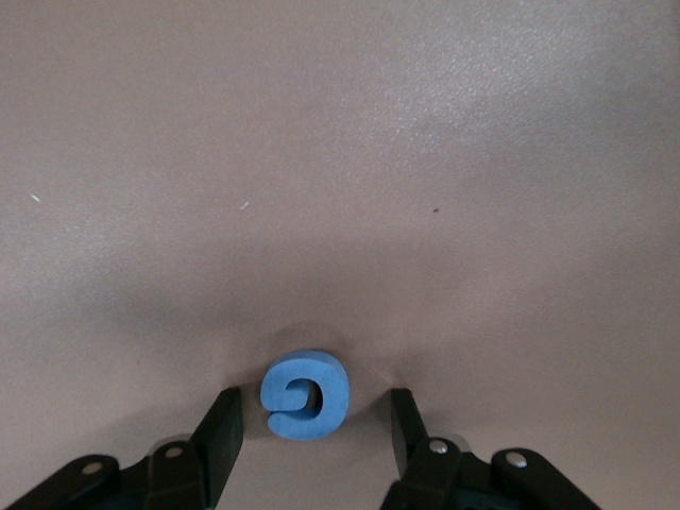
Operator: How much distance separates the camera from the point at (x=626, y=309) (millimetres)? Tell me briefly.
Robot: The point at (x=626, y=309) sits about 145 mm away.
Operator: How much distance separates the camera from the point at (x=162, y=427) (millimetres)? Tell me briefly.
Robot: The point at (x=162, y=427) sits about 156 mm away.
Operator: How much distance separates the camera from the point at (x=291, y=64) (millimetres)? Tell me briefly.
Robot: The point at (x=291, y=64) sits about 135 mm away.
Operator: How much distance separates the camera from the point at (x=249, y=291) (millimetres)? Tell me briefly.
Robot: The point at (x=249, y=291) sits about 147 mm away.
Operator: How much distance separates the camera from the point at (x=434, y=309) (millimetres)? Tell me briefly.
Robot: The point at (x=434, y=309) sits about 147 mm away.
